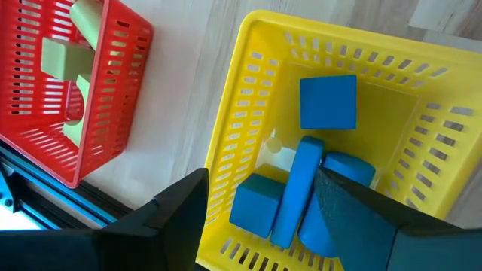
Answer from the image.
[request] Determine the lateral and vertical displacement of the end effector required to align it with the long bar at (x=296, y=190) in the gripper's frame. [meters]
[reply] right 0.024, then down 0.030
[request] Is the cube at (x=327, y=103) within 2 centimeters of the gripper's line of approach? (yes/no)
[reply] no
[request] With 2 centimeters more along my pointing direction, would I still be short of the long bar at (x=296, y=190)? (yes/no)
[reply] yes
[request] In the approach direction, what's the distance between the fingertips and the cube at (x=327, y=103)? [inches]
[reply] 1.5
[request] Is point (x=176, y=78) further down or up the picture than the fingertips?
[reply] up
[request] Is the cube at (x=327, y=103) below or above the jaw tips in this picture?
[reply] above
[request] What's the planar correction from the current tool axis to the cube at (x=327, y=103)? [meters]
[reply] right 0.038, then up 0.027
